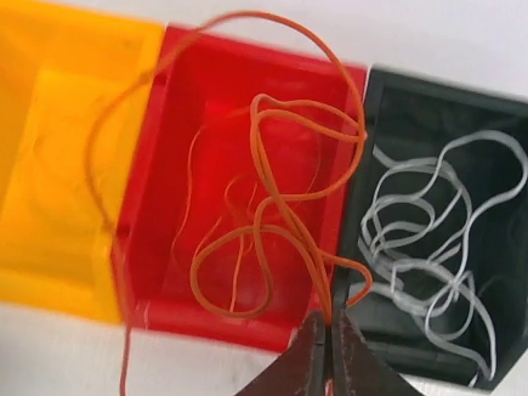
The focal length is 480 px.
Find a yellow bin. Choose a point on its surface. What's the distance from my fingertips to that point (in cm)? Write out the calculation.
Where the fingertips would meet: pixel (328, 318), depth: about 14.9 cm
Yellow bin: pixel (33, 67), depth: about 32.8 cm
Forward = object depth - fingertip depth = 32.8 - 14.9 = 17.9 cm
Right of the fingertips: about -20.8 cm
Down from the fingertips: about -15.4 cm
Distance = sqrt(forward^2 + right^2 + down^2) = sqrt(17.9^2 + (-20.8)^2 + (-15.4)^2) = 31.5 cm
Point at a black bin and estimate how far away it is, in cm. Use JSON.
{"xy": [416, 116], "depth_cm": 30.7}
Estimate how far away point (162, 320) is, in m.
0.29
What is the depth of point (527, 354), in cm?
34.6
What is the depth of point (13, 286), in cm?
28.1
